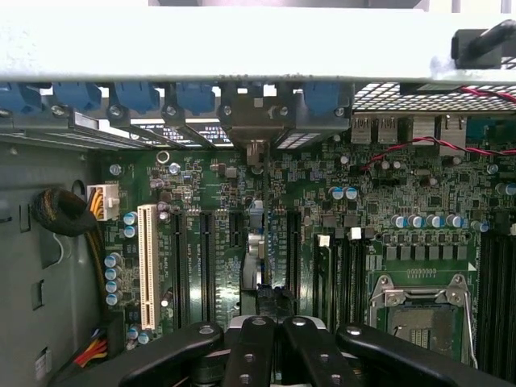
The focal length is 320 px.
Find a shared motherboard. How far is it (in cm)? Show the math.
Location: (369, 238)
Edge pixels: (103, 227), (485, 245)
Apparent size = sqrt((485 - 103)**2 + (245 - 227)**2) = 382 px
Actual size ~ 27.9 cm
Distance from the camera = focal length * actual size / apparent size = 320 * 27.9 / 382 = 23.4 cm
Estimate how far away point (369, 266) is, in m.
0.231
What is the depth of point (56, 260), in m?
0.183
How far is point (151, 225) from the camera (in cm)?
21.6
